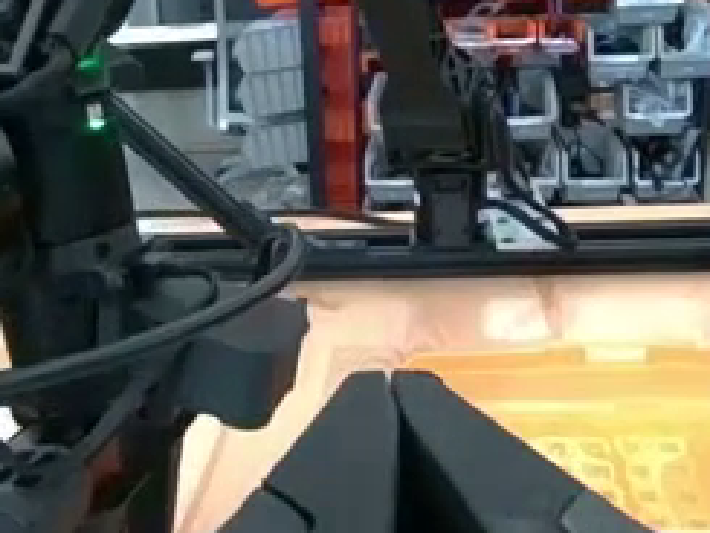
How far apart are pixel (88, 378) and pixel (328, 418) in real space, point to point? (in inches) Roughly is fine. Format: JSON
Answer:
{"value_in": 10}
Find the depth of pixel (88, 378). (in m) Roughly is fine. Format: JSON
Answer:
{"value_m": 0.32}
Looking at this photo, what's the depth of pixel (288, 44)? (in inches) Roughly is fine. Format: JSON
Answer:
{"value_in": 103}
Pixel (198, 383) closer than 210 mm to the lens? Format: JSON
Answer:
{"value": false}
